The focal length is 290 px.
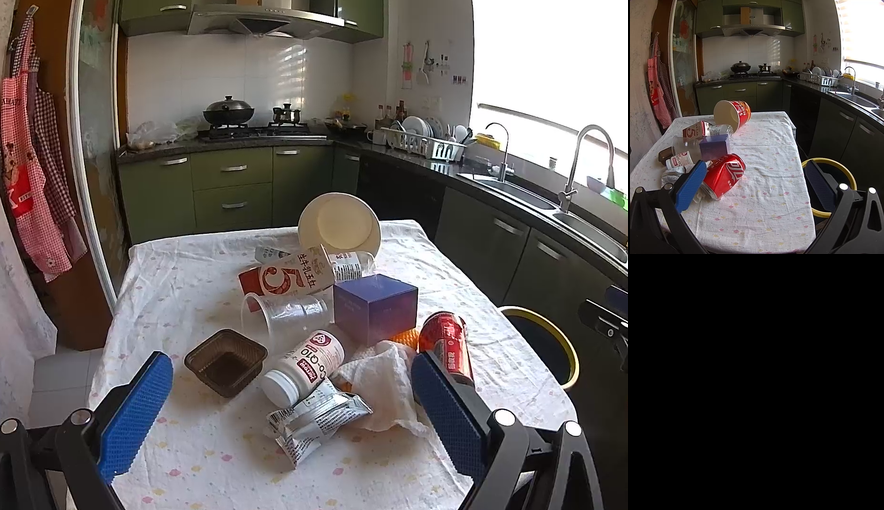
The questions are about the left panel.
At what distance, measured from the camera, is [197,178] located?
1.46 meters

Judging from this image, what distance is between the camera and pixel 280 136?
1610mm

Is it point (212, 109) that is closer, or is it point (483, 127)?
point (483, 127)

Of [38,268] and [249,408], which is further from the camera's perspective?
[38,268]

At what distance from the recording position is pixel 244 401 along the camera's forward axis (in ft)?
0.84

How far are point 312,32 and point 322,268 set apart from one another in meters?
2.01

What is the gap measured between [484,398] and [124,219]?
5.753 feet

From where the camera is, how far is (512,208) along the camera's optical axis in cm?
79.9

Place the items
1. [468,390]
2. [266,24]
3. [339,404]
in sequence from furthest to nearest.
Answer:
1. [266,24]
2. [339,404]
3. [468,390]

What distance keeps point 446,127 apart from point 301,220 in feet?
5.02

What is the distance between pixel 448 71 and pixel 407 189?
0.94m

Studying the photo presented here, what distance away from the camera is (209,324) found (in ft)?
1.15

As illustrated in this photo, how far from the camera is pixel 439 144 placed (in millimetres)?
1335

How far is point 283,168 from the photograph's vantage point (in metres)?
1.65

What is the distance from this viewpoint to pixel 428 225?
1176mm

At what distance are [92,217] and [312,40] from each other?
196.8cm

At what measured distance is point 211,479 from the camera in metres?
0.18

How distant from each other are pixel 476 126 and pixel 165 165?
174.1 centimetres

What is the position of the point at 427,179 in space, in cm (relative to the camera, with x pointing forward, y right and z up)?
(113.0, 47.8, 31.6)

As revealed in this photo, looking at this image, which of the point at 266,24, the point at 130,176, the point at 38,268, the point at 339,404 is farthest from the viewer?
the point at 266,24

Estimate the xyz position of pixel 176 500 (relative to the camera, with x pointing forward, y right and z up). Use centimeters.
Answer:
(15.4, -10.6, -19.8)

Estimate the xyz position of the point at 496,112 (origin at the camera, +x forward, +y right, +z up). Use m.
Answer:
(1.261, 1.034, 0.804)

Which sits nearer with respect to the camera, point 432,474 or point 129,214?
point 432,474
